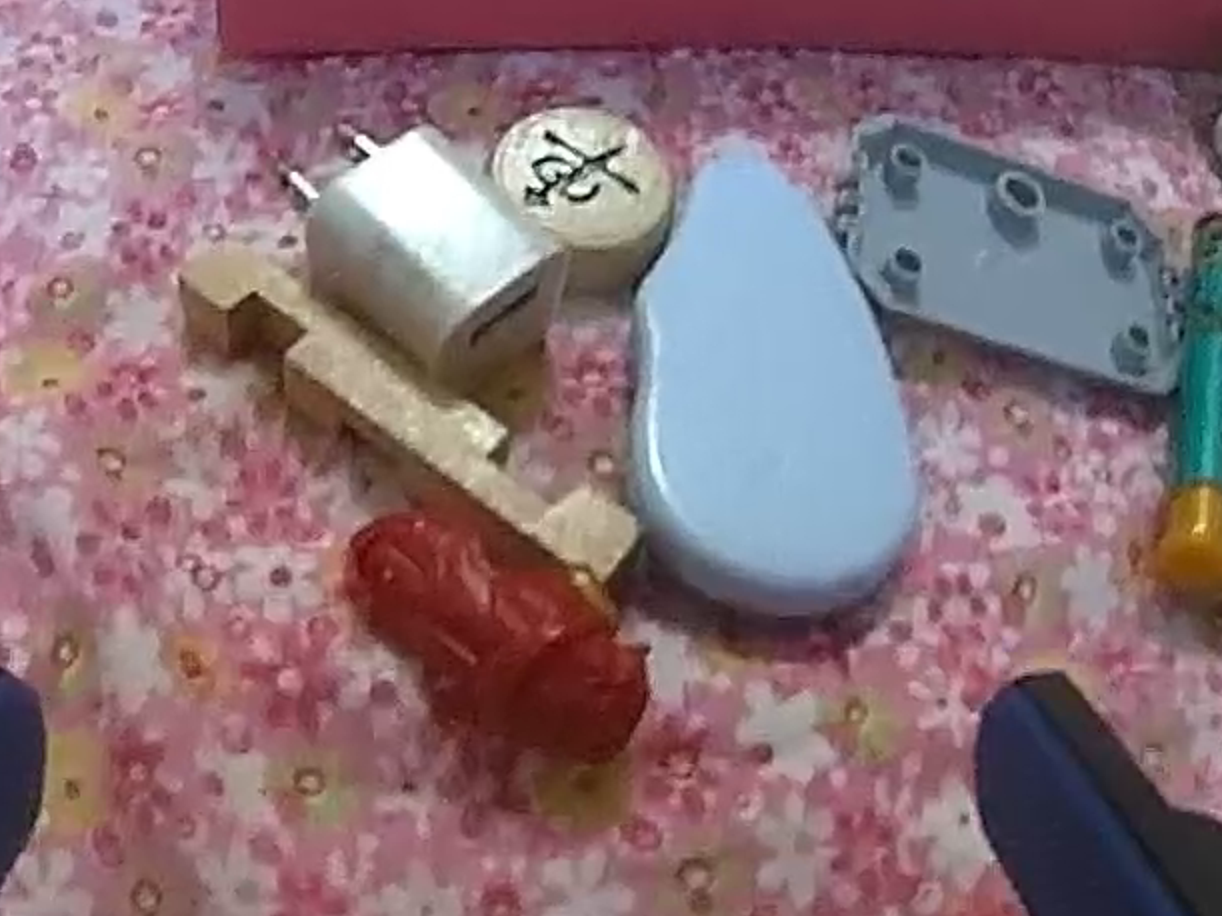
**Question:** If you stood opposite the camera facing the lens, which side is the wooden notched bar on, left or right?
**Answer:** Right.

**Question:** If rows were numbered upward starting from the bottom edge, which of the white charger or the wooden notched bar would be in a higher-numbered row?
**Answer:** The white charger.

